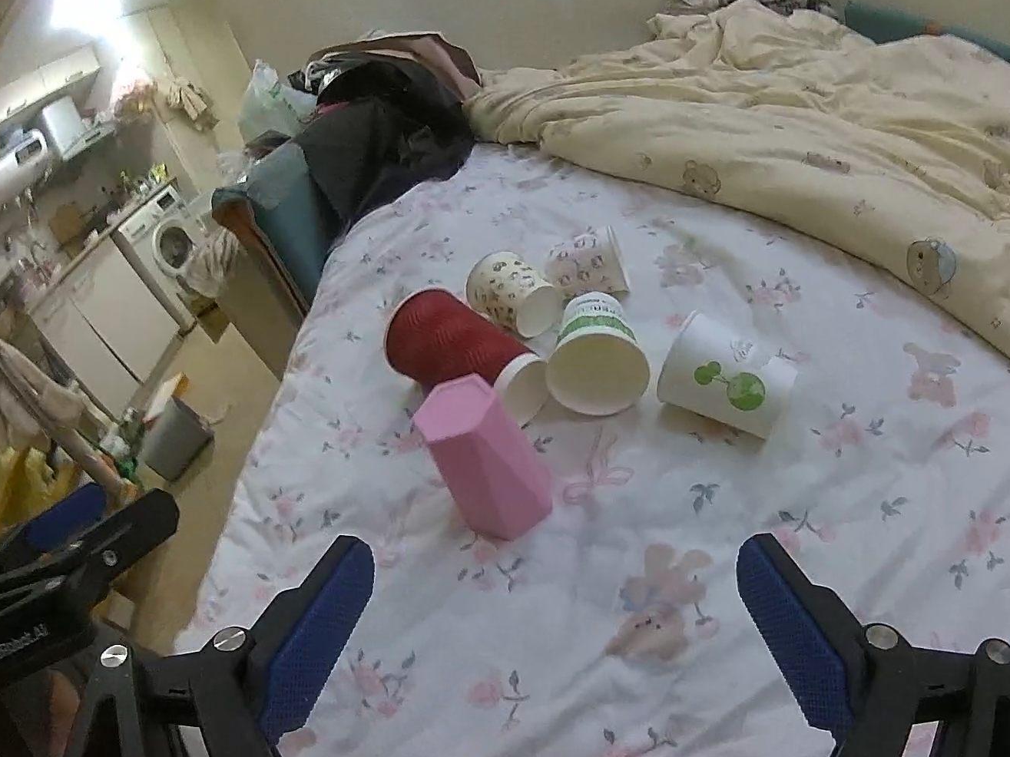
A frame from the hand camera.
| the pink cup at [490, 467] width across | 0.056 metres |
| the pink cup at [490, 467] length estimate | 0.111 metres |
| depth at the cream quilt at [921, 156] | 0.385 metres |
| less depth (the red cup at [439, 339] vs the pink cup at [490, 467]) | The pink cup |
